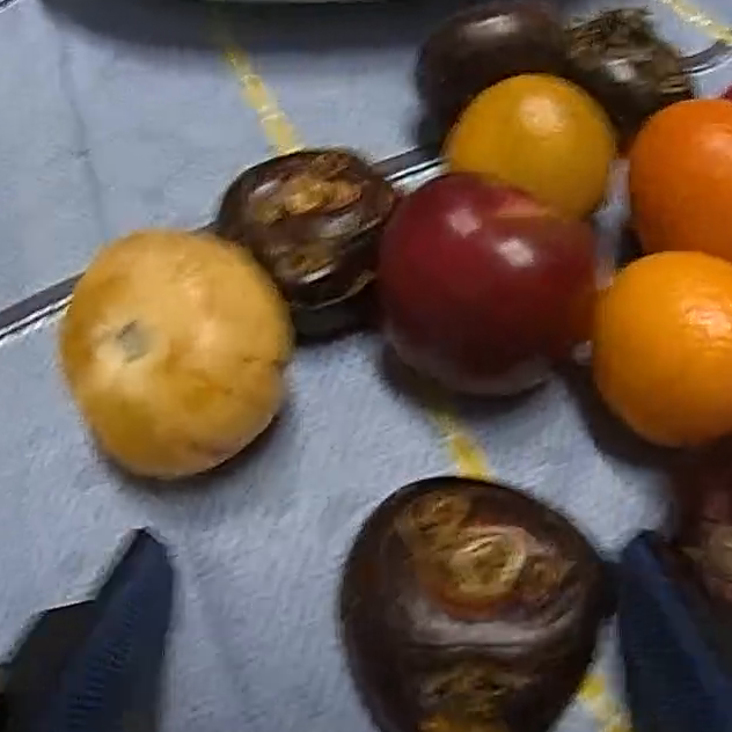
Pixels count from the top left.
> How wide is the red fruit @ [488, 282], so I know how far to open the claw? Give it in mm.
38 mm.
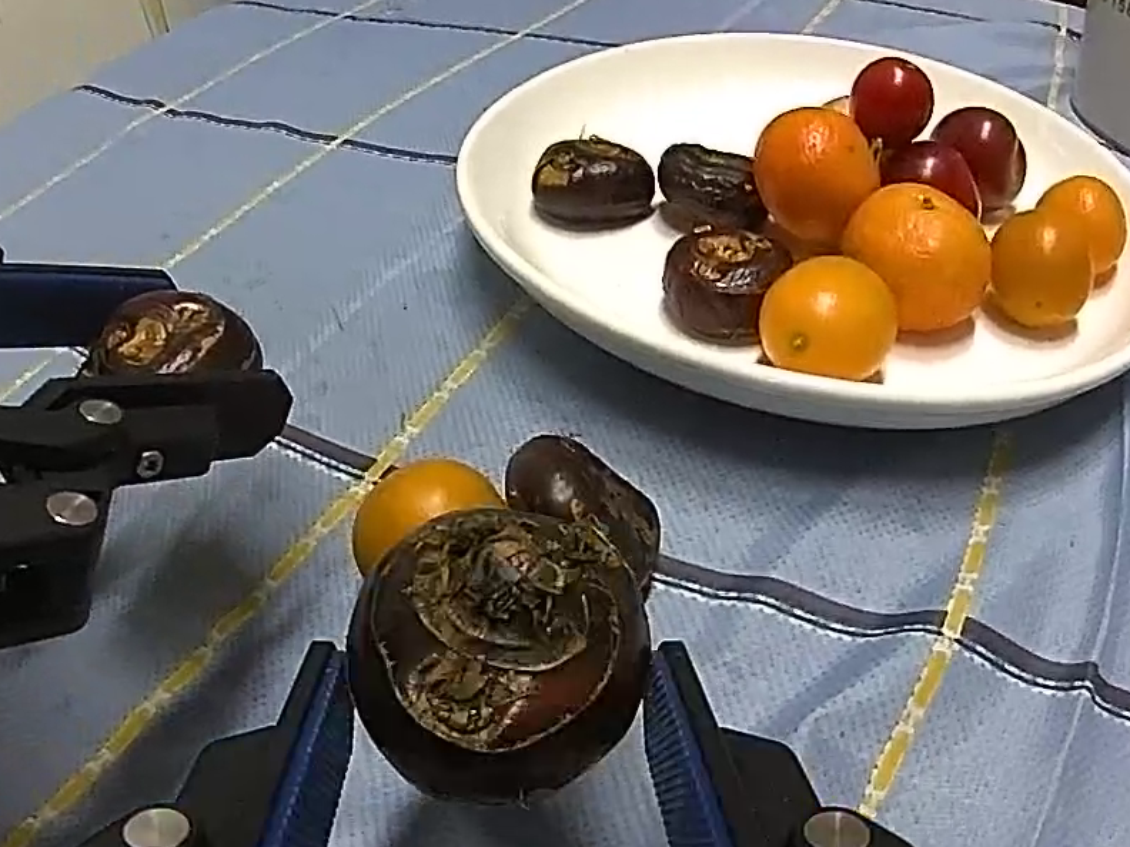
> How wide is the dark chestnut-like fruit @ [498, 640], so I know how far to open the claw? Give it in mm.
40 mm.
